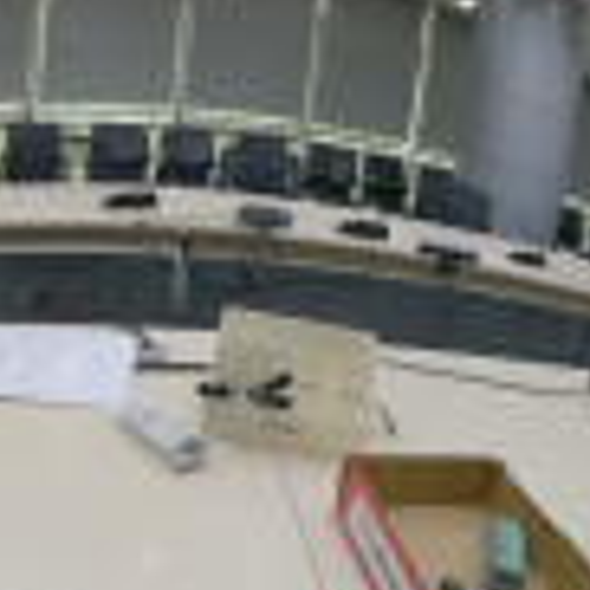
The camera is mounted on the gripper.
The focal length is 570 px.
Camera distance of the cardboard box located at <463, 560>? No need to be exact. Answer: 0.56 m
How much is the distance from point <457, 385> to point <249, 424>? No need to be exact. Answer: 0.49 m
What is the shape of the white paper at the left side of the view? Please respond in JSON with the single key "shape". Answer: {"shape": "rectangular"}
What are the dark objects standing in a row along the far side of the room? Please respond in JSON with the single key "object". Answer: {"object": "chairs"}
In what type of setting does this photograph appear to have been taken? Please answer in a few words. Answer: A conference or meeting room
